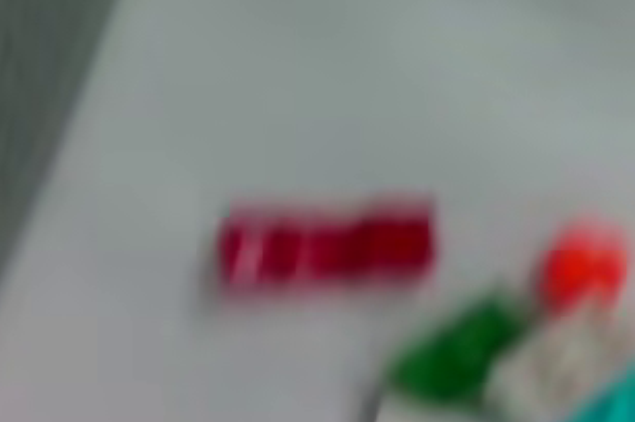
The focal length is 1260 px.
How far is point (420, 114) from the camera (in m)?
0.308
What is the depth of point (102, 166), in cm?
30.4
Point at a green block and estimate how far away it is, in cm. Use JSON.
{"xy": [445, 369], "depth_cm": 27.7}
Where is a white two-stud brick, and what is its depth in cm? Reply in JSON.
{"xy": [573, 358], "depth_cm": 26.6}
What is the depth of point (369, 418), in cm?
28.0
